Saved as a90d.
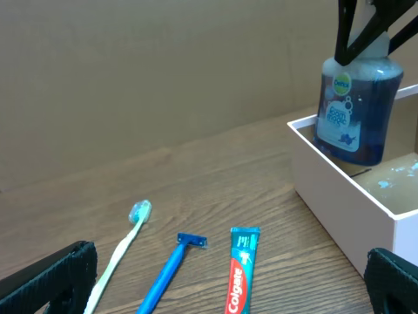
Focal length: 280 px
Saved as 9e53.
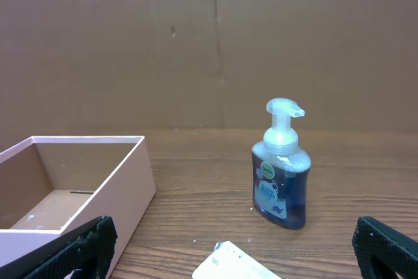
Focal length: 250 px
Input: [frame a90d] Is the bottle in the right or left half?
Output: right
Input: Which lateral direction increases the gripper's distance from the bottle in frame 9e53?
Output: left
